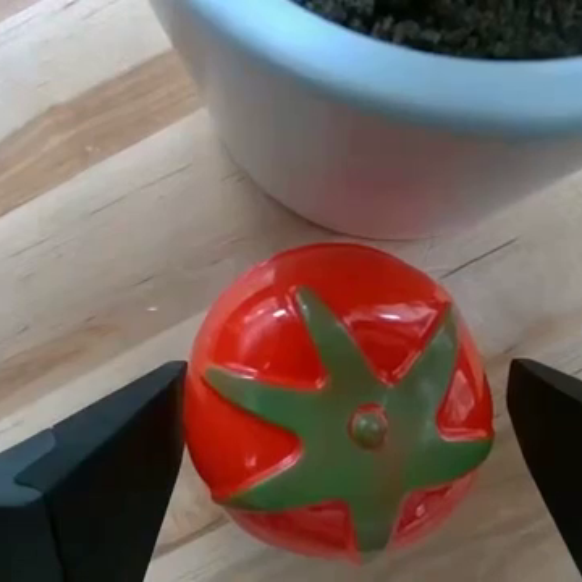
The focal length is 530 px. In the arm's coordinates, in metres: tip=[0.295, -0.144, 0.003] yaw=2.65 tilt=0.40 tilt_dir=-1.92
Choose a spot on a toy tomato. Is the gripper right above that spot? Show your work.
Toy tomato: at (340, 409)
Spot straight below the gripper: (357, 379)
Gap right in the picture ≈ -0.003 m
Gap up in the picture ≈ -0.001 m
Picture right, in the arm's axes = (cos(yaw), sin(yaw)) = (cos(2.65), sin(2.65)) = (-0.882, 0.472)
Picture up, in the arm's axes = (-sin(yaw), cos(yaw)) = (-0.472, -0.882)
Move = gap right * picture right + gap up * picture up = -0.003 * (-0.882, 0.472) + (-0.001) * (-0.472, -0.882) = (0.003, -0.001) m
Goal = tip + move = (0.295, -0.144) + (0.003, -0.001) = (0.298, -0.145) m
Distance to move = sqrt(0.003^2 + (-0.001)^2) = 0.003 m
Lined up (within 0.02 m)? 0.003 < 0.02, so yes
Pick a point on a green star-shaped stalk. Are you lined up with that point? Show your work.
Green star-shaped stalk: at (377, 453)
Spot straight below the gripper: (357, 379)
Gap right in the picture ≈ 0.002 m
Gap up in the picture ≈ -0.007 m
Picture right, in the arm's axes = (cos(yaw), sin(yaw)) = (cos(2.65), sin(2.65)) = (-0.882, 0.472)
Picture up, in the arm's axes = (-sin(yaw), cos(yaw)) = (-0.472, -0.882)
Move = gap right * picture right + gap up * picture up = 0.002 * (-0.882, 0.472) + (-0.007) * (-0.472, -0.882) = (0.002, 0.007) m
Goal = tip + move = (0.295, -0.144) + (0.002, 0.007) = (0.297, -0.137) m
Distance to move = sqrt(0.002^2 + 0.007^2) = 0.007 m
Lined up (within 0.02 m)? 0.007 < 0.02, so yes
